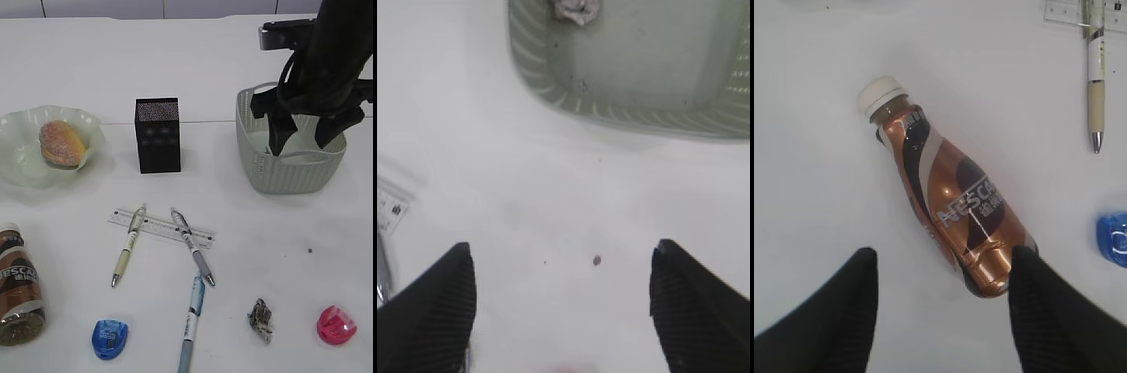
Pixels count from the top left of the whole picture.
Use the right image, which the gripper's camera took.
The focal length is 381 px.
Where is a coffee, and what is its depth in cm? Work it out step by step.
Pixel: (947, 201)
Endpoints: (912, 206), (973, 162)
Apparent size = √((973 - 912)² + (206 - 162)²) = 75 px
True size ≈ 5.1 cm
Depth = focal length × true size / apparent size = 381 × 5.1 / 75 = 25.9 cm
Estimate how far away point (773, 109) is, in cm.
29.1
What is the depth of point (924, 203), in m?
0.249
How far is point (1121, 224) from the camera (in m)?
0.286
